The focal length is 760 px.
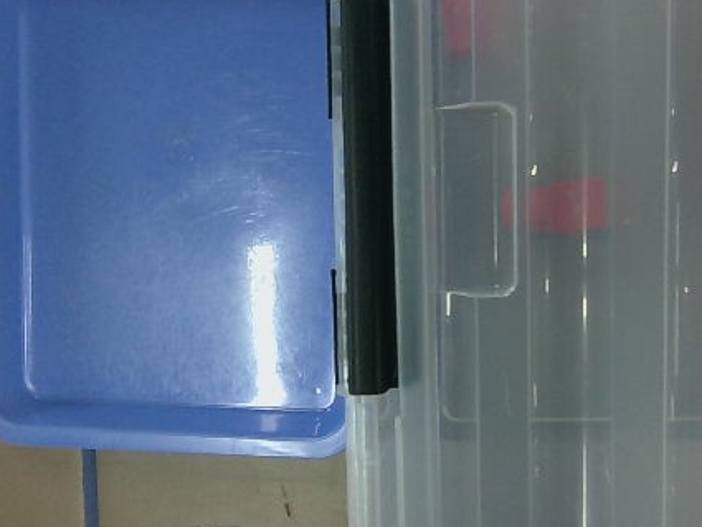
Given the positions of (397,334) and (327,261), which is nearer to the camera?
(397,334)

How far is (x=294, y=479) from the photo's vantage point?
20.94 inches

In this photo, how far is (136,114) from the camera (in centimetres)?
51.6

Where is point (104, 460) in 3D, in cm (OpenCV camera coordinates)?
(-16.8, 13.5, 54.5)

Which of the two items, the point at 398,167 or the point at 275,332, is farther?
the point at 275,332

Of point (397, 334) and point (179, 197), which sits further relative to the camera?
point (179, 197)

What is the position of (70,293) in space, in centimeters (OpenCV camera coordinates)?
(-18.7, 2.0, 53.3)

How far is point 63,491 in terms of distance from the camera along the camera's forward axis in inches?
21.72

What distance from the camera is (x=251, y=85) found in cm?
50.5

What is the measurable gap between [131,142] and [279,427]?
212 millimetres

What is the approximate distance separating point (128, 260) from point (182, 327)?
2.27 inches

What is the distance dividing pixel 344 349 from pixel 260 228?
0.191 meters

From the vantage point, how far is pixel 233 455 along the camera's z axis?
0.534m

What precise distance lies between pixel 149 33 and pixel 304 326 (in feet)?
0.708

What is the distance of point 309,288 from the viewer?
0.515 m

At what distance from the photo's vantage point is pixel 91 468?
54.7 centimetres

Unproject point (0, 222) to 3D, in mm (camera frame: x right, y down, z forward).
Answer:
(-226, -27, 519)

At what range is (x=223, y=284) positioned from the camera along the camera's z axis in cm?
52.1

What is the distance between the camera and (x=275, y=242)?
0.515m

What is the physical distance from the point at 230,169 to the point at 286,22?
0.102 metres

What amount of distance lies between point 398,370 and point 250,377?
0.208 meters
